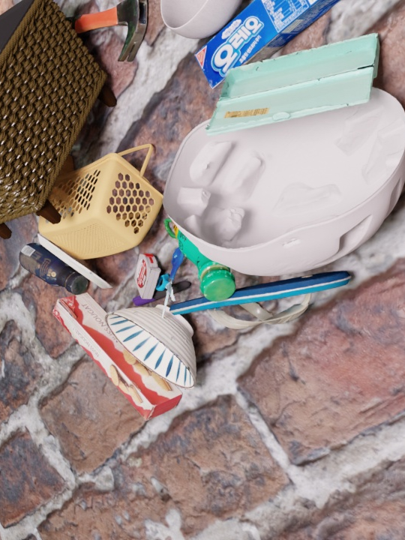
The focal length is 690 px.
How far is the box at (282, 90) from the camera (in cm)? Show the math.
Edge pixels: (215, 106), (378, 65)
True size across the line of sight ~ 19.2 cm
Size in the image = sqrt((378 - 215)**2 + (106 - 65)**2) = 168 px
Depth = focal length * true size / size in the image = 690 * 19.2 / 168 = 78.9 cm
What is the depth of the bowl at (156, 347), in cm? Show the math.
Edge pixels: (107, 315), (196, 375)
True size across the line of sight ~ 16.9 cm
Size in the image = sqrt((196 - 107)**2 + (375 - 315)**2) = 107 px
Depth = focal length * true size / size in the image = 690 * 16.9 / 107 = 109.0 cm
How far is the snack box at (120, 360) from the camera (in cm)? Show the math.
Edge pixels: (60, 298), (168, 411)
True size across the line of sight ~ 27.0 cm
Size in the image = sqrt((168 - 60)**2 + (411 - 298)**2) = 156 px
Depth = focal length * true size / size in the image = 690 * 27.0 / 156 = 119.4 cm
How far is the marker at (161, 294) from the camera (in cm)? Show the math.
Edge pixels: (133, 303), (191, 283)
True size across the line of sight ~ 10.0 cm
Size in the image = sqrt((191 - 133)**2 + (303 - 283)**2) = 61 px
Depth = focal length * true size / size in the image = 690 * 10.0 / 61 = 113.1 cm
